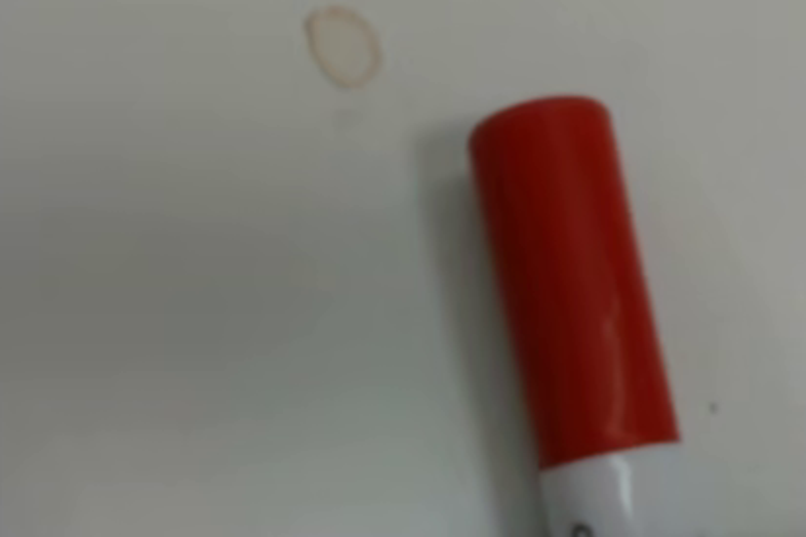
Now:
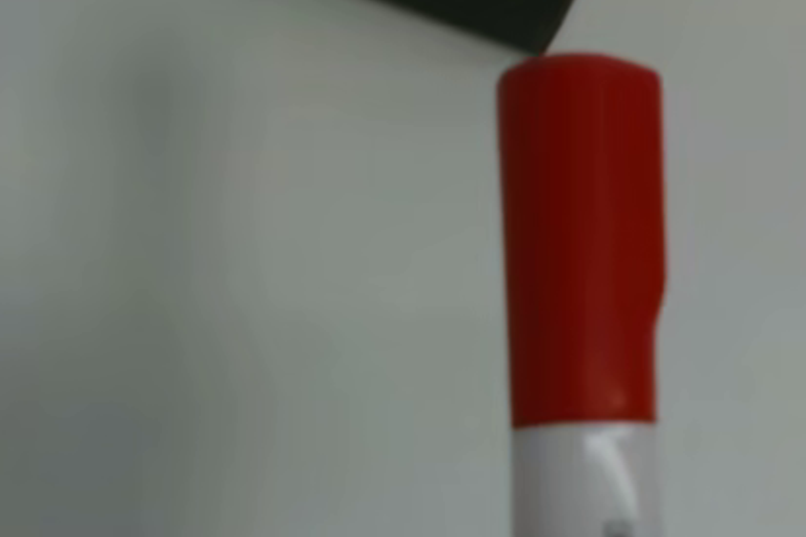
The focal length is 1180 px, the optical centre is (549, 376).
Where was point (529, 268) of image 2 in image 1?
moved
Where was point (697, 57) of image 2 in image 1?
out of view
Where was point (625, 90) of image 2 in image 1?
moved
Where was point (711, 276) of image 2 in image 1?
out of view
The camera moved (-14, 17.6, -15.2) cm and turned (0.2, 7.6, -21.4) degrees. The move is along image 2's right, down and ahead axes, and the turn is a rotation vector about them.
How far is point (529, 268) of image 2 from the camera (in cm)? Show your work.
In image 1: it moved, so can't triangulate
Estimated depth ~ 10.9 cm
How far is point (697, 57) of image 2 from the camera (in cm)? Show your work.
In image 1: out of view, so can't triangulate
Estimated depth ~ 24.3 cm
